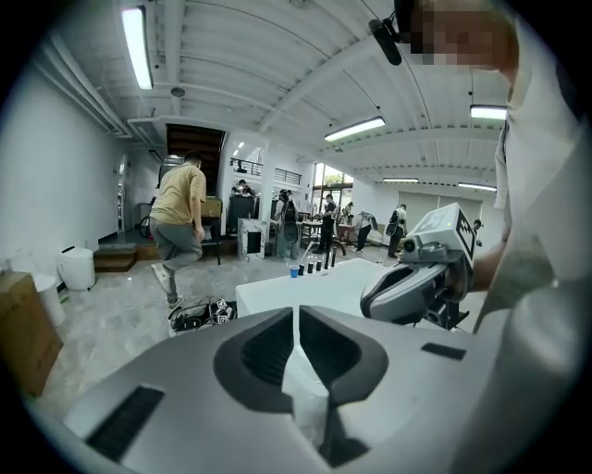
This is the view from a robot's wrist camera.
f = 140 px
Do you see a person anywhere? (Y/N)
Y
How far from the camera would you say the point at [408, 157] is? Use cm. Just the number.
286.2
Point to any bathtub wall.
no bathtub wall visible
